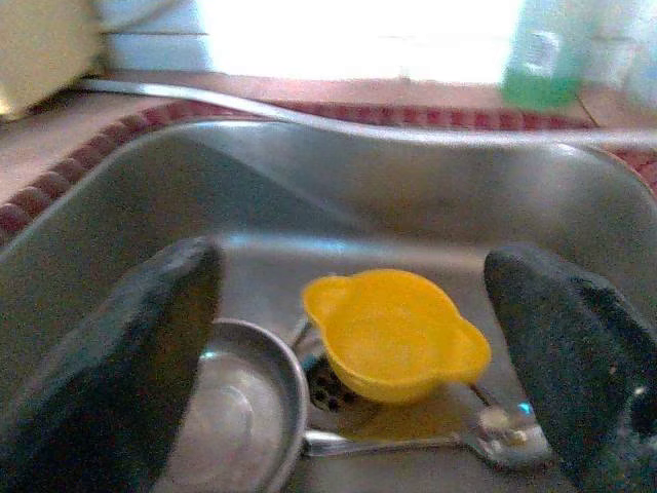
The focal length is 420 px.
<question>Tell me which of pixel column 319, row 260 and pixel column 282, row 383 is more distant from the lens.
[A] pixel column 282, row 383
[B] pixel column 319, row 260</question>
<answer>B</answer>
<question>Report the depth value at the yellow bowl located at column 396, row 334.
[A] 29.7cm
[B] 17.9cm
[C] 49.1cm</question>
<answer>A</answer>
<question>If I drew a straight line from pixel column 620, row 101 to the yellow bowl located at column 396, row 334, how long would it be?
[A] 25.7cm
[B] 88.7cm
[C] 164.6cm
[D] 47.8cm</question>
<answer>A</answer>
<question>Who's farther from the camera here, pixel column 647, row 348 or pixel column 308, row 404?
[A] pixel column 647, row 348
[B] pixel column 308, row 404</question>
<answer>B</answer>
<question>Estimate how far from the lens pixel column 404, row 389 is.
[A] 17.2cm
[B] 26.6cm</question>
<answer>B</answer>
<question>Compute the norm of the vector from pixel column 282, row 383 to pixel column 591, row 107.
[A] 32.0cm
[B] 68.8cm</question>
<answer>A</answer>
<question>What depth would a depth sensor at the camera report for pixel column 620, row 101?
[A] 261.4cm
[B] 65.3cm
[C] 32.6cm
[D] 130.7cm</question>
<answer>C</answer>
